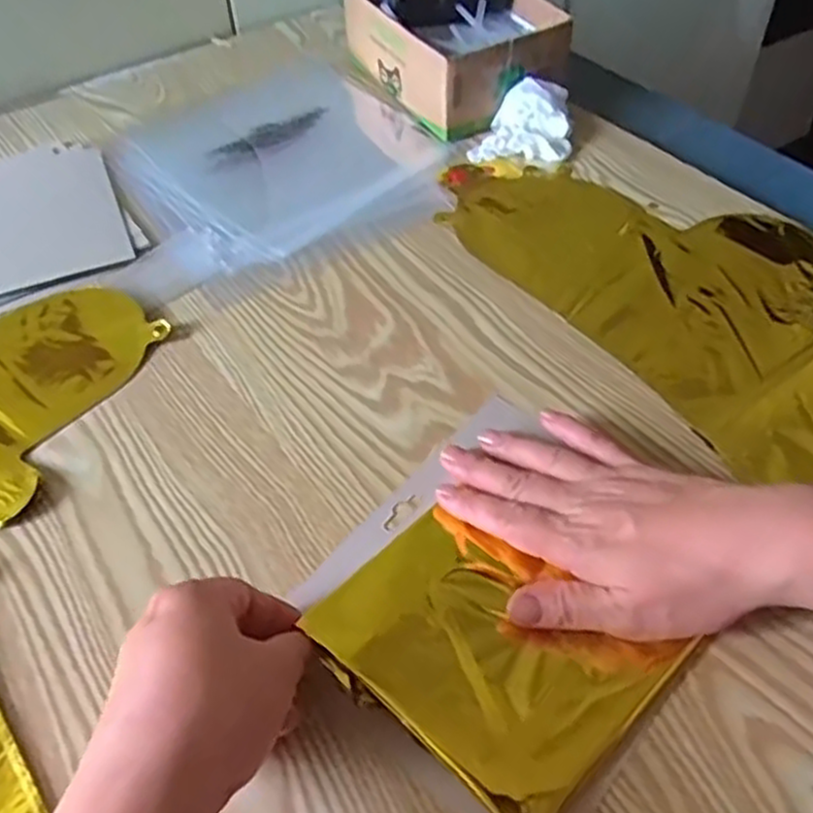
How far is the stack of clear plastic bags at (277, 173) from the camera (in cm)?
62.4
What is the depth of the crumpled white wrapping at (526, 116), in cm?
61.2
